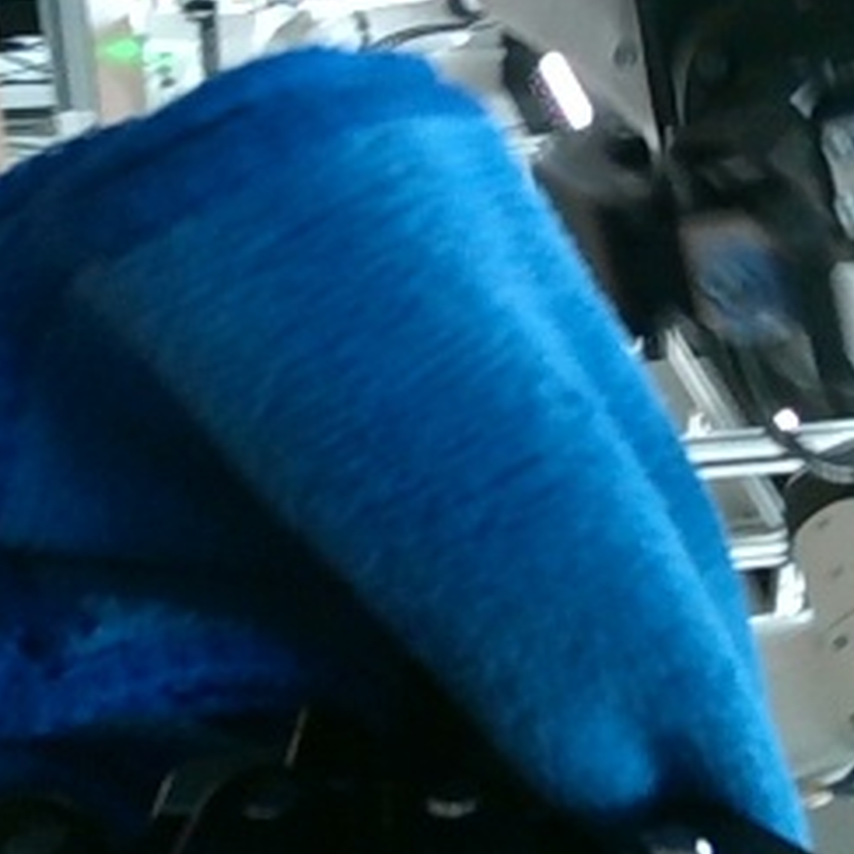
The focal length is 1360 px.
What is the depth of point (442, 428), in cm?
11.9
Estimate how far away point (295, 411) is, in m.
0.120
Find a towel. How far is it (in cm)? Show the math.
Position in the image: (281, 421)
Edges: (205, 84), (242, 748)
Apparent size = √((242 − 205)² + (748 − 84)²) = 665 px
Physical size ≈ 6.3 cm
Depth = focal length × physical size ÷ apparent size = 1360 × 6.3 ÷ 665 = 12.9 cm
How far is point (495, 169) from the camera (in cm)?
13.5
